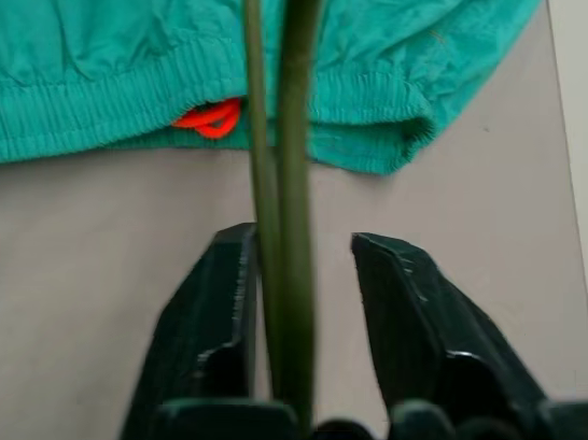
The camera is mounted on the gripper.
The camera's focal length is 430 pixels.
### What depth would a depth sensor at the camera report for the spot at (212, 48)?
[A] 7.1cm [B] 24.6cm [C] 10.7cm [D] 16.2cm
D

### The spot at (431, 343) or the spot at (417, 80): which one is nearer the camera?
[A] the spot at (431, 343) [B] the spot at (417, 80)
A

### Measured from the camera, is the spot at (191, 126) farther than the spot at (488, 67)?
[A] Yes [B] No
B

